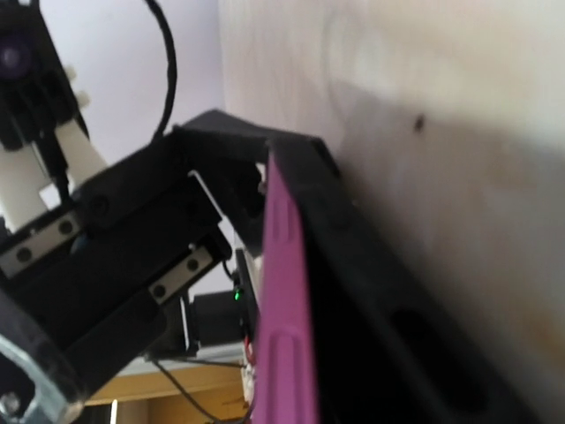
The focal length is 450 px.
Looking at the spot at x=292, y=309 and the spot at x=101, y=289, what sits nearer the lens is the spot at x=292, y=309.
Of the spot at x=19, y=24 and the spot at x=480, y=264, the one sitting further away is the spot at x=19, y=24.
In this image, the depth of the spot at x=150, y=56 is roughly 57.9 cm.
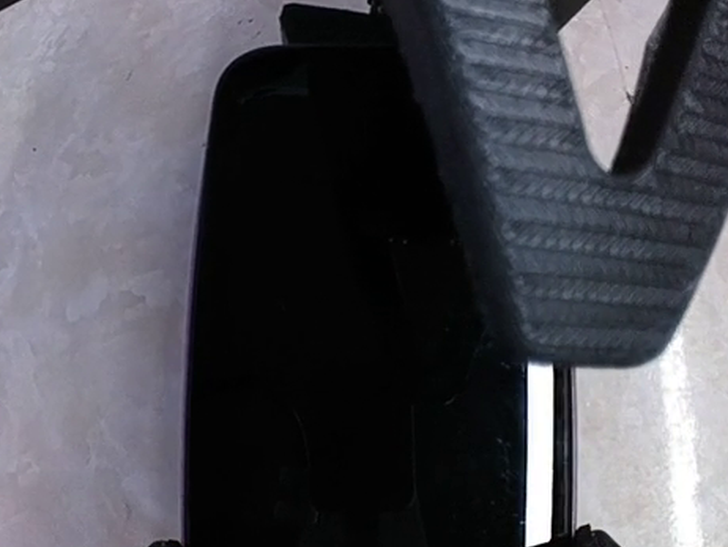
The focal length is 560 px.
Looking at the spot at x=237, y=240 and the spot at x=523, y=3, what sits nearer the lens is the spot at x=523, y=3.
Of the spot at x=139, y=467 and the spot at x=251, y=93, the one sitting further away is the spot at x=139, y=467.
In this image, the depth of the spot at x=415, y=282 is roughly 10.0 cm.
